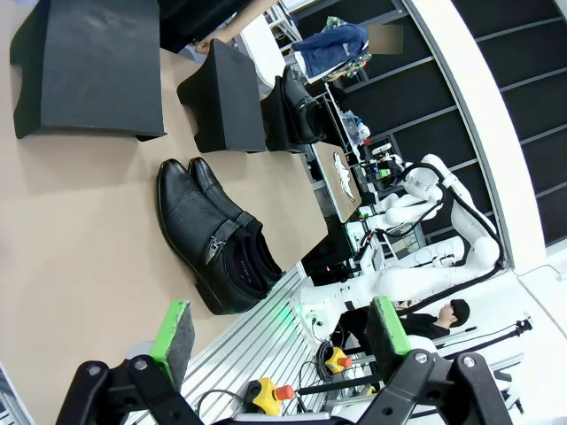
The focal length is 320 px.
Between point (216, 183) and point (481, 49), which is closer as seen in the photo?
point (216, 183)

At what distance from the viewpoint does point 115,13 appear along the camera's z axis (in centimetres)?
34.3

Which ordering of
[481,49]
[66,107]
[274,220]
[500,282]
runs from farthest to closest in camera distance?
[500,282]
[481,49]
[274,220]
[66,107]

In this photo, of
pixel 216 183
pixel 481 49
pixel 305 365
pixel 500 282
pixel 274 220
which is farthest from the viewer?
pixel 500 282

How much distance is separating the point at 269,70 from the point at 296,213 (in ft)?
2.363

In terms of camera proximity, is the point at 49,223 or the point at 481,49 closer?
the point at 49,223

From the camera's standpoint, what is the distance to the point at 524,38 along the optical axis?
3.238 meters

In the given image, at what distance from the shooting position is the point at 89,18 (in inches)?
11.86

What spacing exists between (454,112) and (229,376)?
4.862 m

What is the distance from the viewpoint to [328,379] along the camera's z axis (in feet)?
3.600

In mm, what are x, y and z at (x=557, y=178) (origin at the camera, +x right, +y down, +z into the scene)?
(4135, -590, 3542)

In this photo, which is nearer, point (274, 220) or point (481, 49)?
point (274, 220)

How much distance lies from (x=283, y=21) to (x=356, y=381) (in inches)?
120.89

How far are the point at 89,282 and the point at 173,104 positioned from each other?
41.4cm

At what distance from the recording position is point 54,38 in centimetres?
25.9

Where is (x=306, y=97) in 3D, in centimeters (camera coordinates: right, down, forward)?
(7.5, -39.2, 100.1)

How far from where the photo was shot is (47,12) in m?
0.243

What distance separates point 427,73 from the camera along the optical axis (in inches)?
165.71

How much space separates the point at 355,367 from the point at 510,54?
188.15 inches

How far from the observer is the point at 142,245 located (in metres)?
0.423

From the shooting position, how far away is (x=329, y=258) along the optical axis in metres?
2.288

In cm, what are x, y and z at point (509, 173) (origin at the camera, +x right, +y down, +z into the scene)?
(328.0, -63.1, 381.5)

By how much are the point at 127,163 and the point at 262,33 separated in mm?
1366
